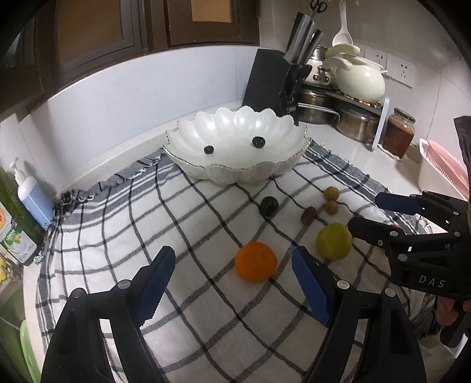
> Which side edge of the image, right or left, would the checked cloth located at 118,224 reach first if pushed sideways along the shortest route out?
Left
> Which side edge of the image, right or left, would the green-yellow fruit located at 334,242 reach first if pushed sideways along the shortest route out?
Right
